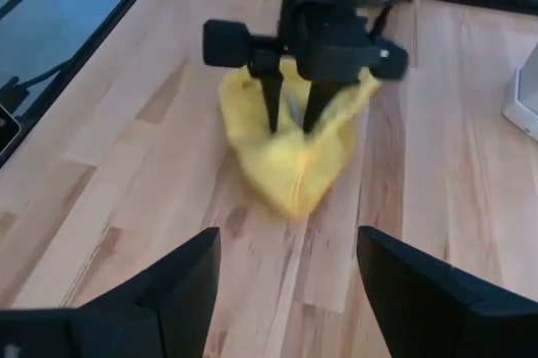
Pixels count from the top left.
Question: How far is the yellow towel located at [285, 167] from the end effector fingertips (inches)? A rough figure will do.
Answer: Measured at the fingertips, my distance to the yellow towel located at [285, 167] is 8 in.

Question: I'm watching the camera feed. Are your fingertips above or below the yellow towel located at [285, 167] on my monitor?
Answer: The fingertips appear below the yellow towel located at [285, 167] in the picture.

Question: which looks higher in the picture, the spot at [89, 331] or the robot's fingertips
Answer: In the picture, the robot's fingertips appear higher than the spot at [89, 331].

